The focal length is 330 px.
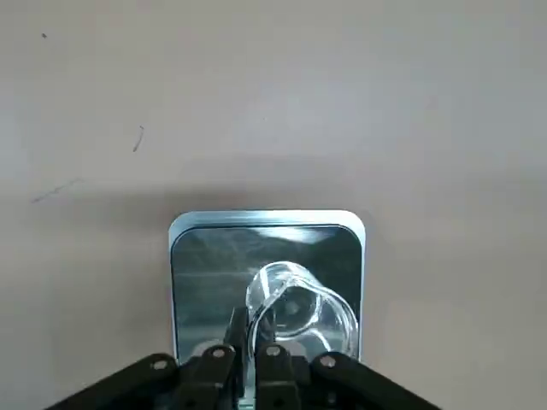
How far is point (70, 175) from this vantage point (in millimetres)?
249

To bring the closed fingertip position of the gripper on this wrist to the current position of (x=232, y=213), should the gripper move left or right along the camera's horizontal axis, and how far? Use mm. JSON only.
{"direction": "left", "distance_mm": 24}

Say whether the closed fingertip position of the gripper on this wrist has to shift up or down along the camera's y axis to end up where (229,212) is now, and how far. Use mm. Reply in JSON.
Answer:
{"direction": "up", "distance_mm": 50}

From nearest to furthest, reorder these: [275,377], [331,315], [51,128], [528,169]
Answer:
1. [275,377]
2. [331,315]
3. [51,128]
4. [528,169]

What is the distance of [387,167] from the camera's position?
0.262 meters

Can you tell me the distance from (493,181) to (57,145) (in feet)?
1.125

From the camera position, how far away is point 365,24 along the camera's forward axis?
0.810 ft

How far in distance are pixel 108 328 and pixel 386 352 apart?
0.232 metres

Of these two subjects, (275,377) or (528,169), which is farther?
(528,169)

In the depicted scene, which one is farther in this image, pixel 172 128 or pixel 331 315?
pixel 172 128

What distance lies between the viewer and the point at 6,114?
241 millimetres

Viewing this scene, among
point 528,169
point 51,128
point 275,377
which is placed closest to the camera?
point 275,377

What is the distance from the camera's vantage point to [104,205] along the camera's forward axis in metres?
0.254

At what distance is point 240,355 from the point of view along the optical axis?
11.7cm

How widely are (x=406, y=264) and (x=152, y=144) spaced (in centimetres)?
22.4

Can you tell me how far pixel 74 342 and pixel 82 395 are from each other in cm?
21.6

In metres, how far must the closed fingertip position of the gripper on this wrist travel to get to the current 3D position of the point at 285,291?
0.058

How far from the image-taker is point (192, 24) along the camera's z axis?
24.0 centimetres

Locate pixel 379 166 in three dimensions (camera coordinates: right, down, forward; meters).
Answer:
(0.082, -0.031, 0.261)

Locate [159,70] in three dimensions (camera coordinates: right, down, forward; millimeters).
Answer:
(-85, -101, 243)

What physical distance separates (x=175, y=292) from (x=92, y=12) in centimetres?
21.2

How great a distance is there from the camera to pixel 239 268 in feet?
0.812

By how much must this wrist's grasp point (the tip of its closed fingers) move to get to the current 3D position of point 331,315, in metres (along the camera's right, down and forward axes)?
(0.046, 0.017, 0.061)

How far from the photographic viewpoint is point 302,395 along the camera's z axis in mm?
92

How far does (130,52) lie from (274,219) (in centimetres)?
16.2

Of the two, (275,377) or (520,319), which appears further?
(520,319)

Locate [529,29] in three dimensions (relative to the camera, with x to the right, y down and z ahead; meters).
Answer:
(0.196, -0.136, 0.254)
